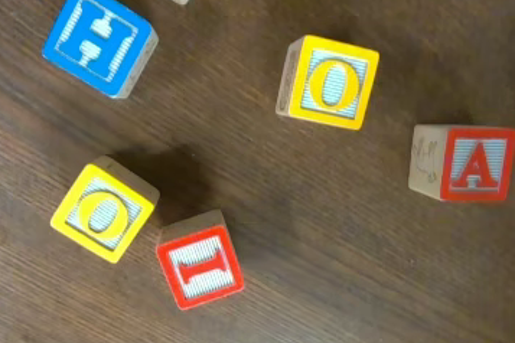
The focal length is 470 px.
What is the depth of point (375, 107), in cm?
21.2
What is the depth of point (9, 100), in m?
0.197
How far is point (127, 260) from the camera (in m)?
0.219
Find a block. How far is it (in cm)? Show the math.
Location: (328, 72)
Endpoints: (318, 122), (336, 41)
Apparent size = sqrt((336 - 318)**2 + (122 - 41)**2) = 83 px
True size ~ 3.0 cm
Distance from the camera = focal length * true size / apparent size = 470 * 3.0 / 83 = 17.0 cm
